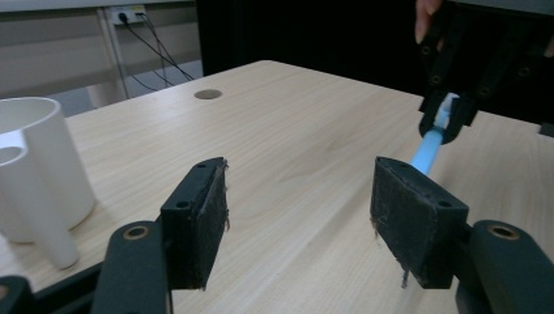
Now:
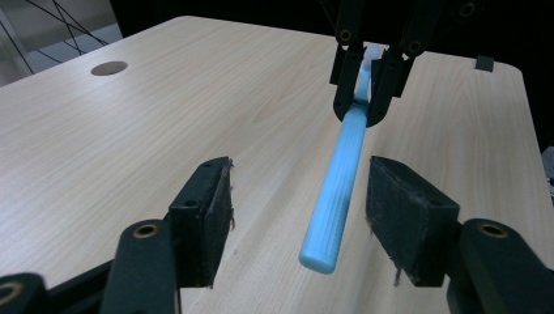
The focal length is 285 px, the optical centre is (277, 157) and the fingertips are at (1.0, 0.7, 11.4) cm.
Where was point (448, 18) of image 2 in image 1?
[510, 76]
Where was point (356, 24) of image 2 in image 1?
[444, 73]
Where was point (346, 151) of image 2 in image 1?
[424, 157]
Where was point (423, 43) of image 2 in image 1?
[491, 90]
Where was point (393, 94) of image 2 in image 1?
[465, 123]
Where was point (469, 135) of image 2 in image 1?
[527, 190]
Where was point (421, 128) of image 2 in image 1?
[478, 176]
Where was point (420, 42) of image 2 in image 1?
[488, 89]
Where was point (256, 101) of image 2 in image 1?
[329, 134]
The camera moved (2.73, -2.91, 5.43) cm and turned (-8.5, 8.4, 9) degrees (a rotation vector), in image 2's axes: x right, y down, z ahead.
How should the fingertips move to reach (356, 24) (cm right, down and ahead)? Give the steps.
Same point in image 1: (444, 73)
Lens distortion: too large to triangulate
Estimated depth ≈ 13.6 cm
Right of the camera = (x - centre x) × depth / focal length = (356 - 277) × 13.6 / 285 = 3.8 cm
Down from the camera = (y - centre y) × depth / focal length = (24 - 157) × 13.6 / 285 = -6.3 cm
From the fingertips = (right, down, depth) - fingertips = (3.8, -6.3, 13.6) - (1.0, 0.7, 11.4) = (2.8, -7.0, 2.2) cm
Between the fingers? no
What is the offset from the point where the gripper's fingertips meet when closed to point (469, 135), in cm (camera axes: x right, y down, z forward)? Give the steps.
Same point in image 1: (527, 190)
Lens distortion: small
Without the rotation = (527, 190) rotated by (8.5, -8.4, -9) degrees = (461, 114)
Parallax in y = 114 - 135 = -21 px
Pixels from centre = 114 - 157 = -43 px
Depth = (focal length × move down - pixels from centre × move ahead) / parallax = (285 × (-2.91) - (-43) × 5.43) / (-21) = (-829.35 - (-233.49)) / (-21) = -595.86 / (-21) = 28.4 cm
Right of the camera ≈ 19.4 cm
Down from the camera ≈ -2.2 cm
From the fingertips = (right, down, depth) - fingertips = (19.4, -2.2, 28.4) - (1.0, 0.7, 11.4) = (18.4, -2.9, 17.0) cm
Between the fingers? no
